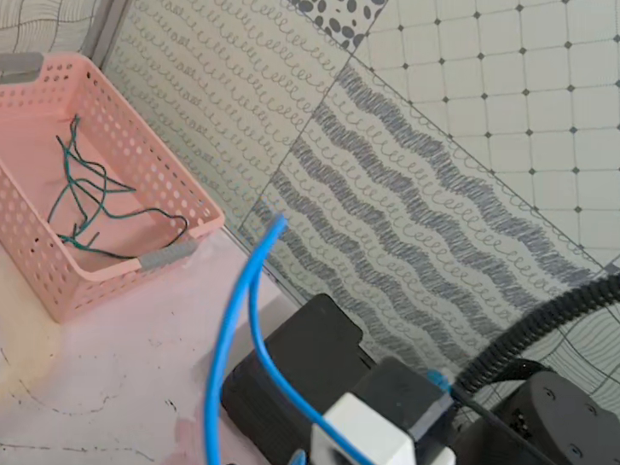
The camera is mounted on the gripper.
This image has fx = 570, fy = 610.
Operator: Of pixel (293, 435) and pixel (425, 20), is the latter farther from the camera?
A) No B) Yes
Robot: B
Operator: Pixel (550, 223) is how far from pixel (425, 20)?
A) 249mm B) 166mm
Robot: A
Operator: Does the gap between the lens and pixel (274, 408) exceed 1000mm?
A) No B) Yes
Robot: A
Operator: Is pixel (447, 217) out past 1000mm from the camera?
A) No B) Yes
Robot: A
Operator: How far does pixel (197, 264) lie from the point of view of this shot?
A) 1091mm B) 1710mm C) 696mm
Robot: C
